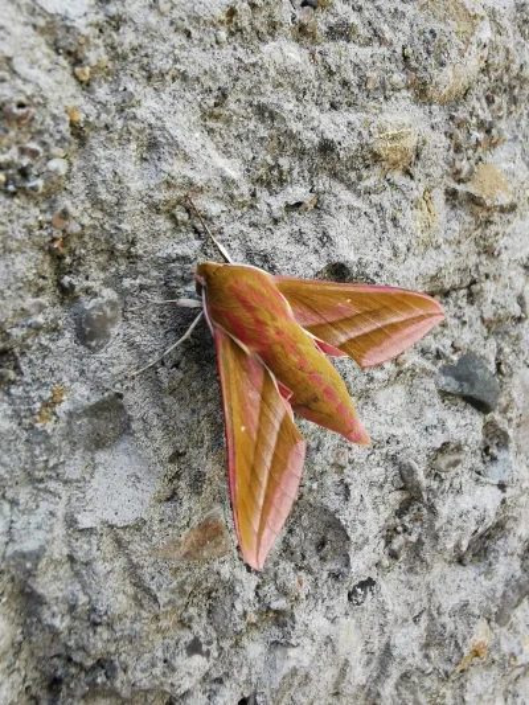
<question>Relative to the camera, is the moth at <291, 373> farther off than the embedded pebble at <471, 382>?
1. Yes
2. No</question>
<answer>2. No</answer>
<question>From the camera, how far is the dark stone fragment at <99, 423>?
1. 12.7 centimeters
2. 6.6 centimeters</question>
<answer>1. 12.7 centimeters</answer>
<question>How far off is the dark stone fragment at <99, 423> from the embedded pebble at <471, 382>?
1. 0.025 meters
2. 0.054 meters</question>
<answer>2. 0.054 meters</answer>
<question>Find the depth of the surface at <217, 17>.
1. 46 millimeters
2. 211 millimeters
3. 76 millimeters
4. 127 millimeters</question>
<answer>4. 127 millimeters</answer>
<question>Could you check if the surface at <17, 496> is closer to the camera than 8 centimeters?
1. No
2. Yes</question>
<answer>1. No</answer>
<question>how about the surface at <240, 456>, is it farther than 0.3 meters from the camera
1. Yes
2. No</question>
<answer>2. No</answer>
